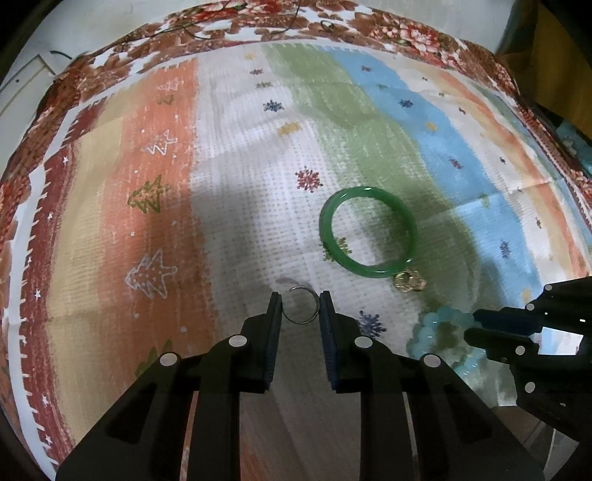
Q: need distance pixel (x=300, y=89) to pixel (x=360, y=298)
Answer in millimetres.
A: 253mm
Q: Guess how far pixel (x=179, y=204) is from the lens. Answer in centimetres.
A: 15.6cm
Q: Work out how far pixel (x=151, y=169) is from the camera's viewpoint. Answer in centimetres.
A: 16.7cm
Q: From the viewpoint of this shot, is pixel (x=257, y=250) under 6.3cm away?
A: No
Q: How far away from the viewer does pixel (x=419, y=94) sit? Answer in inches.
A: 11.0in
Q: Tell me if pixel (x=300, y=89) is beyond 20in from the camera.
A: No
